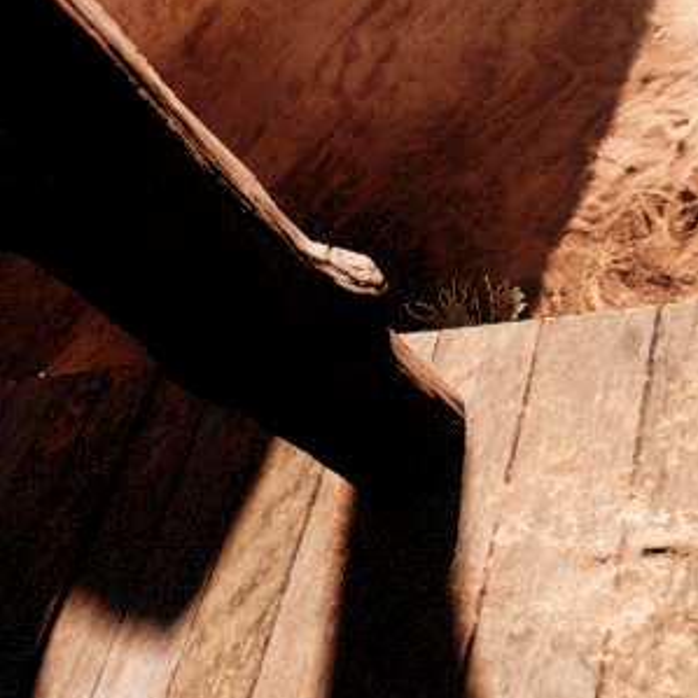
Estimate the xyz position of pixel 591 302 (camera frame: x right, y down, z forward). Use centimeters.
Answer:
(91, -17, 272)

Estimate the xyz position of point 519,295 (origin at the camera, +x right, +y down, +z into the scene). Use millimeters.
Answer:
(691, -203, 2982)

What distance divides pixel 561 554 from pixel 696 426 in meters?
0.32

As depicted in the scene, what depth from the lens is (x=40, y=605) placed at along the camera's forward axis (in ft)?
6.75

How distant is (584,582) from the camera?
1.16 m

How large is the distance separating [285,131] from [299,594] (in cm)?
383

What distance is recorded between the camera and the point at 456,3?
4.52m

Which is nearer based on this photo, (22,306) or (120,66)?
(120,66)

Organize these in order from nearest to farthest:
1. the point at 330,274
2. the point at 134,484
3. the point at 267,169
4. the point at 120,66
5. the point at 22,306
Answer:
the point at 120,66 → the point at 330,274 → the point at 134,484 → the point at 267,169 → the point at 22,306

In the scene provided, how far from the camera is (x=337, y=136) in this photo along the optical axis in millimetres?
4482

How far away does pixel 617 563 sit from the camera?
114 centimetres

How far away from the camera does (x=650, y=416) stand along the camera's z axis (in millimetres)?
1261

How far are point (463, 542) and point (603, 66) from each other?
2802 millimetres

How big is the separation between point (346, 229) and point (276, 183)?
0.85 meters

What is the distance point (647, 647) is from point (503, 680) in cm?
25

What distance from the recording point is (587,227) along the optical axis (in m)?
2.99

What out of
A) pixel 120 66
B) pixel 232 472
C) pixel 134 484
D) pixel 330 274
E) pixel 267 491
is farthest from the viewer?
pixel 134 484

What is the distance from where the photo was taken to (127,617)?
1.84 metres

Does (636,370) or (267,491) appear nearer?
(636,370)

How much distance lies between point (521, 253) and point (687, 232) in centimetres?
69

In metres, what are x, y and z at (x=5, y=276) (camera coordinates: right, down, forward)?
(-2.49, -0.46, 6.34)

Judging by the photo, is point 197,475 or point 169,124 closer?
point 169,124

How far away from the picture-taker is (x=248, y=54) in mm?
5868
